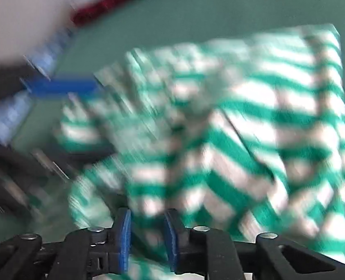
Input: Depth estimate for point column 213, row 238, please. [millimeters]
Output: 89 millimeters
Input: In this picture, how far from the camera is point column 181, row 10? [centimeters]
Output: 38.7 centimeters
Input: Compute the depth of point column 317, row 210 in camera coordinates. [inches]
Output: 5.1 inches
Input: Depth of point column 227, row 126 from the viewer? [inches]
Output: 6.0 inches
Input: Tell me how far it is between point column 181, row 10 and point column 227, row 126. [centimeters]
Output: 29.0 centimeters
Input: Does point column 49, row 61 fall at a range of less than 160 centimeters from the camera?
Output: Yes
